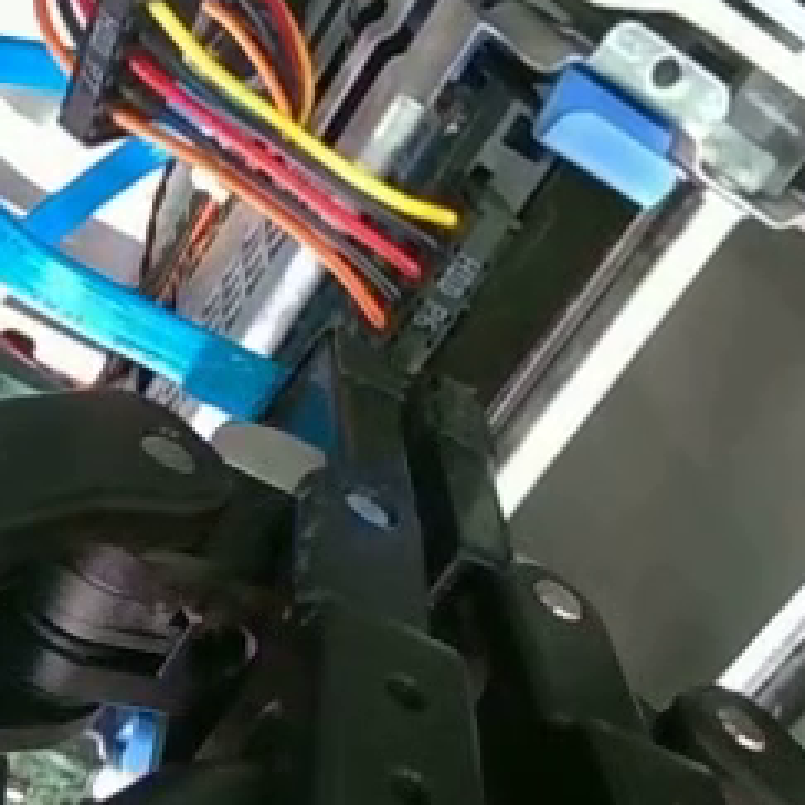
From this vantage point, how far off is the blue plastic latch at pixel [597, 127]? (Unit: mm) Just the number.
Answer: 149
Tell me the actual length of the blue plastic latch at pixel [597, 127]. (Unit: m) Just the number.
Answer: 0.018
